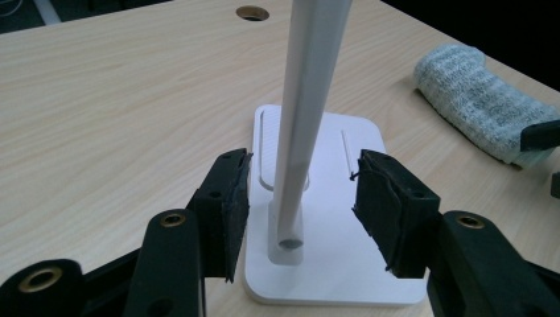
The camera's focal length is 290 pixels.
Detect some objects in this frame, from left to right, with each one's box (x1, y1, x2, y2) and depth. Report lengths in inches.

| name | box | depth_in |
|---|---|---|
| white desk lamp | [244, 0, 427, 305] | 7.6 |
| gray cloth | [413, 44, 560, 168] | 11.6 |

